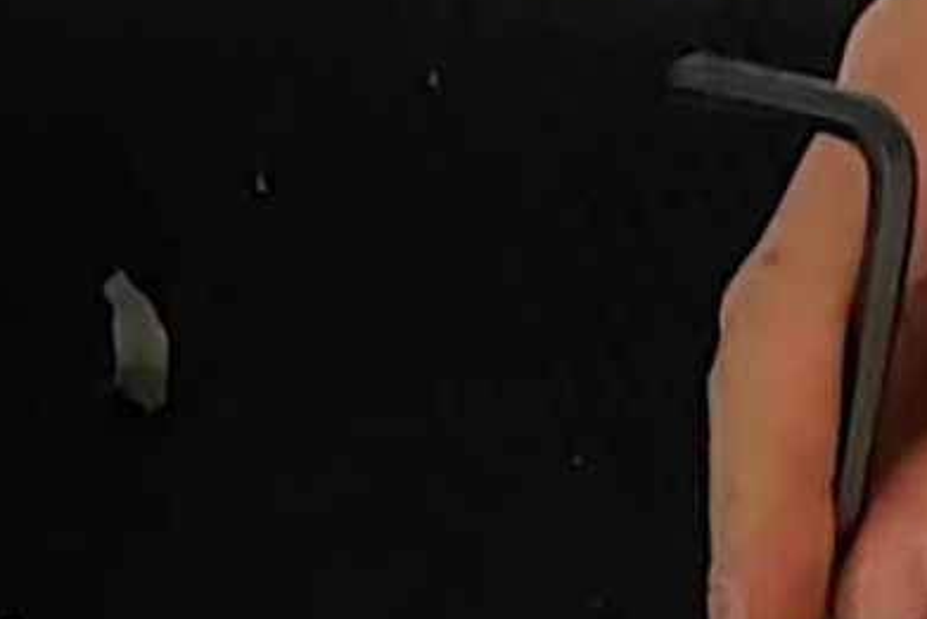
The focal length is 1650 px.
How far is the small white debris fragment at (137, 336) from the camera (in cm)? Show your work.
Edges: (127, 274), (141, 413)
Physical size ≈ 2.8 cm
Apparent size = √((141 - 127)² + (413 - 274)²) = 140 px
Depth = focal length · physical size / apparent size = 1650 · 2.8 / 140 = 33.0 cm
